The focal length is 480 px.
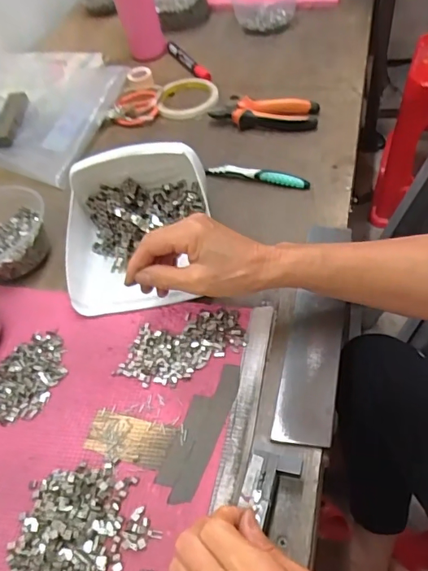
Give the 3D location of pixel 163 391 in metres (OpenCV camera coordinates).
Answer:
(-0.044, 0.094, 0.426)

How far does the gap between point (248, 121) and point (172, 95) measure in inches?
6.50

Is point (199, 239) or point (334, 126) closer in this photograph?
point (199, 239)

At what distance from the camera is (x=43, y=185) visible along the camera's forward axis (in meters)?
0.65

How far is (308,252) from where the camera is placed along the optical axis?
398 millimetres

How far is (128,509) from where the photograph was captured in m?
0.37

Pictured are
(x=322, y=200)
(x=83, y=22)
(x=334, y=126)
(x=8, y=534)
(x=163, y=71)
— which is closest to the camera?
(x=8, y=534)

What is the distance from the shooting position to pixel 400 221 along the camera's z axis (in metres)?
0.84

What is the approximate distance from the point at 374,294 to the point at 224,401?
159 mm

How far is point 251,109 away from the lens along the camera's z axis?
26.01 inches

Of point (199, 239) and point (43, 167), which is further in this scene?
point (43, 167)

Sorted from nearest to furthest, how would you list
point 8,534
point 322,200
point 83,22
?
point 8,534 < point 322,200 < point 83,22

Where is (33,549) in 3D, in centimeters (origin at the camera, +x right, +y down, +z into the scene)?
(-13.0, 19.2, 35.6)

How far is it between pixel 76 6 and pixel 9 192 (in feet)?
1.92

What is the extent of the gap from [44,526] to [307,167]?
47.0 centimetres

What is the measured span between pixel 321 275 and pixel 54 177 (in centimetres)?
41.9

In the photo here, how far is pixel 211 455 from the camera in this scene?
0.38 metres

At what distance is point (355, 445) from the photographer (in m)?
0.58

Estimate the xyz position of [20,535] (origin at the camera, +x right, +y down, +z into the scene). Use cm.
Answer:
(-14.3, 18.7, 36.7)

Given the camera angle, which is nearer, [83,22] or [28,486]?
[28,486]

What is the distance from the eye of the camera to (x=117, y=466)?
0.39 metres

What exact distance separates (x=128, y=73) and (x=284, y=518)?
0.68 meters

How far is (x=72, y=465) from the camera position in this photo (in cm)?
39.9
